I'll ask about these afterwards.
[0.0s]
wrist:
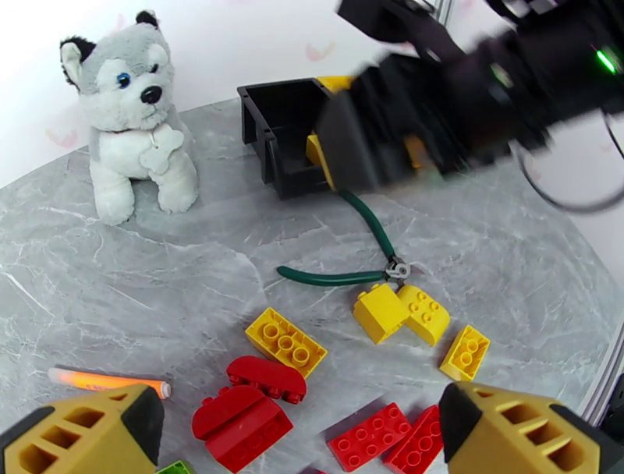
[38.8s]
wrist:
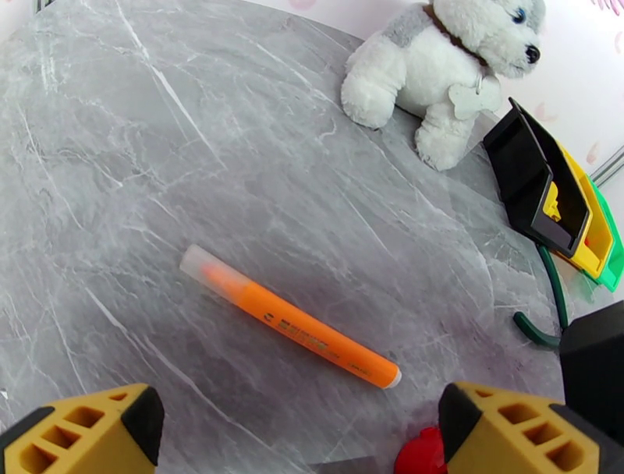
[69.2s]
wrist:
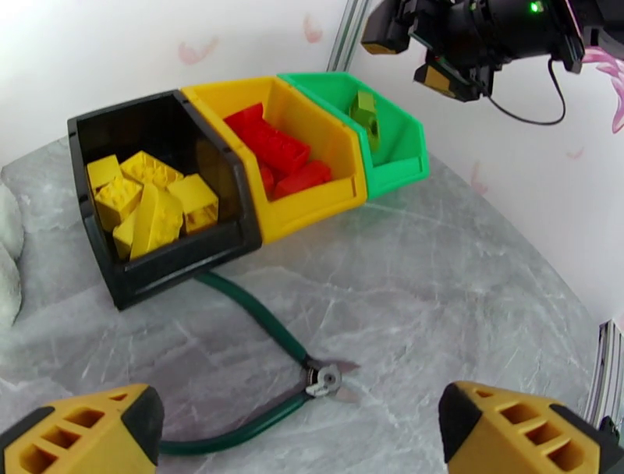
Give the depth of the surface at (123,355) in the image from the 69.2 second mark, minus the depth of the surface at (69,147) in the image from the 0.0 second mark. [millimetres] -229
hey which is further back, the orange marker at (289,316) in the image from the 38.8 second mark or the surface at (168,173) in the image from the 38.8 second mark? surface at (168,173) in the image from the 38.8 second mark
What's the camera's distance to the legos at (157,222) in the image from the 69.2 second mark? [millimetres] 216
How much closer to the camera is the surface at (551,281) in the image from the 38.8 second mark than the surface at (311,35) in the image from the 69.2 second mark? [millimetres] 197
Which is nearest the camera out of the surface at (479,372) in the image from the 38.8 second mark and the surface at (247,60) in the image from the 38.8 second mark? surface at (479,372) in the image from the 38.8 second mark
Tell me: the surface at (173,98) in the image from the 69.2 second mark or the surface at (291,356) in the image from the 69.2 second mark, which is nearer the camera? surface at (291,356) in the image from the 69.2 second mark
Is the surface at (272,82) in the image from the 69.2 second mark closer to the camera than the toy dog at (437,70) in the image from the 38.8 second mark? No
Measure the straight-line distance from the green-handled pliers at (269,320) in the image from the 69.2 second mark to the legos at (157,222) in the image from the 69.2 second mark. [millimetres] 107
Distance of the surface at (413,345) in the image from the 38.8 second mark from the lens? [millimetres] 193
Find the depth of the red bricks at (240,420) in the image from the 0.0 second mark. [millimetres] 211
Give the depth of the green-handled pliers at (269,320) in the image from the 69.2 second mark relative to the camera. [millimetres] 232
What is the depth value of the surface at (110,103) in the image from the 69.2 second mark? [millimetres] 344
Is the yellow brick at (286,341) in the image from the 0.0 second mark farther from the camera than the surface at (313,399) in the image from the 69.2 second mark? Yes
